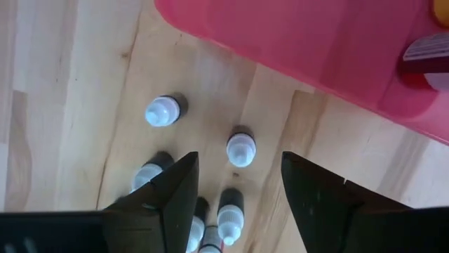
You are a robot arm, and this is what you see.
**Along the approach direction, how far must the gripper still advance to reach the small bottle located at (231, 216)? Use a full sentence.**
The remaining forward travel before the fingers are even with the small bottle located at (231, 216) is 2.1 centimetres.

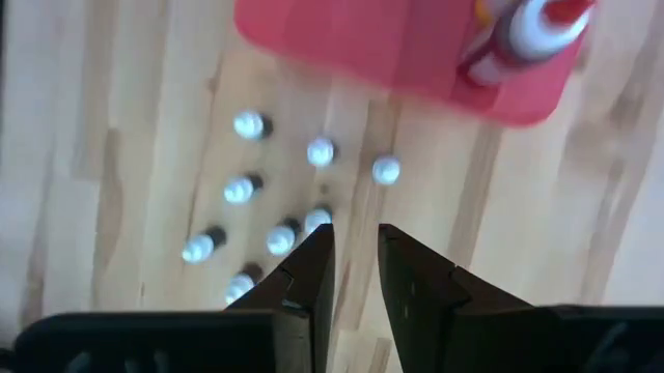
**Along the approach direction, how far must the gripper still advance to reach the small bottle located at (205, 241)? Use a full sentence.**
The remaining forward travel before the fingers are even with the small bottle located at (205, 241) is 12.0 centimetres.

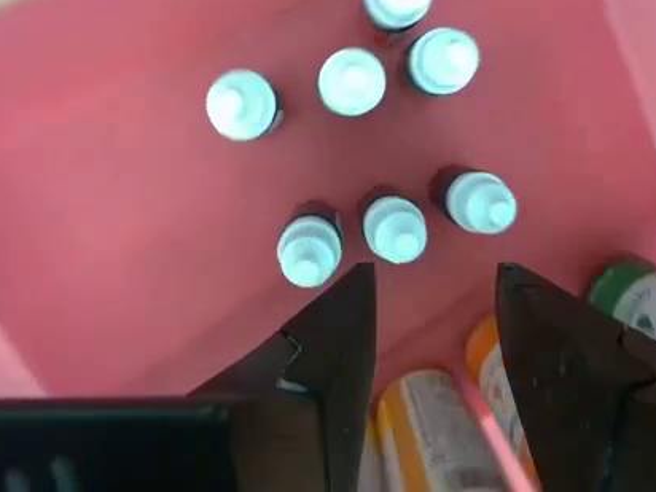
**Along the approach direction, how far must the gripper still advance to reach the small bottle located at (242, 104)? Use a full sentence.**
The remaining forward travel before the fingers are even with the small bottle located at (242, 104) is 3.1 centimetres.

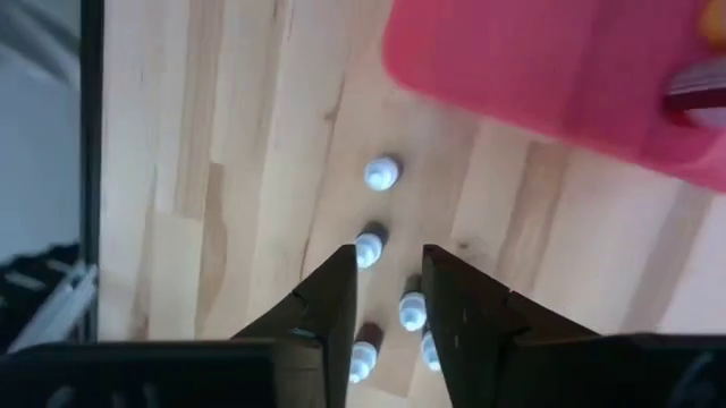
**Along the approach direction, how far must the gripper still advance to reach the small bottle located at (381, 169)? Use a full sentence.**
The remaining forward travel before the fingers are even with the small bottle located at (381, 169) is 9.5 centimetres.

